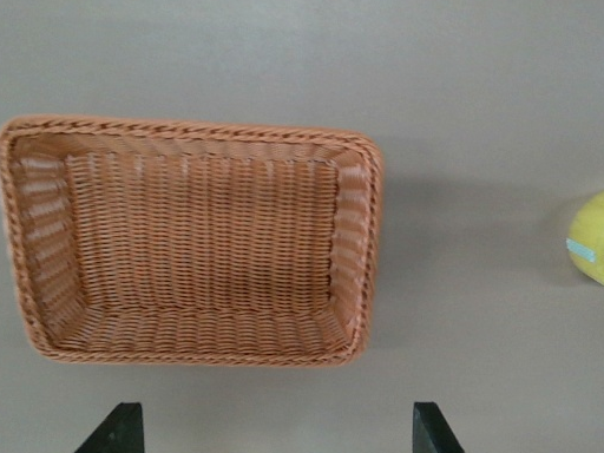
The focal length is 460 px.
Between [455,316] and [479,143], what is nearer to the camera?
[479,143]

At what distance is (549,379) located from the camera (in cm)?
55.2

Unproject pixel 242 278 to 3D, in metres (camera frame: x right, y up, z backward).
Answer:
(-0.064, -0.057, -0.494)

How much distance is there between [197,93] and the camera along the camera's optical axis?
0.442 meters

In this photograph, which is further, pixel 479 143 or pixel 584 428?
pixel 584 428

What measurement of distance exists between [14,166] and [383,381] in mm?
444

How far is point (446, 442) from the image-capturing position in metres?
0.120

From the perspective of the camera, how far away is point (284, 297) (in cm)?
50.2

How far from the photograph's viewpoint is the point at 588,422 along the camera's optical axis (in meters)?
0.573

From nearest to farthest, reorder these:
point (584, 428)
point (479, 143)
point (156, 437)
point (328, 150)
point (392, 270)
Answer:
point (328, 150) < point (479, 143) < point (392, 270) < point (156, 437) < point (584, 428)

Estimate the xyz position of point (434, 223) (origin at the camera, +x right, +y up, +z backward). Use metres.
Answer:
(0.143, 0.003, -0.490)

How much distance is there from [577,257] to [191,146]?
0.431m

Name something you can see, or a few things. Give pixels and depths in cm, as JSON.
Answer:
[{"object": "basket", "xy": [371, 247], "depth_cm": 42.9}]

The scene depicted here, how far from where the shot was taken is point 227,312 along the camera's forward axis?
1.644 feet

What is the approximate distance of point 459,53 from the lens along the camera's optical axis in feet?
1.457

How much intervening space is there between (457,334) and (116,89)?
17.68 inches

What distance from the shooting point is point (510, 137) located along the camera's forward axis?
0.469m
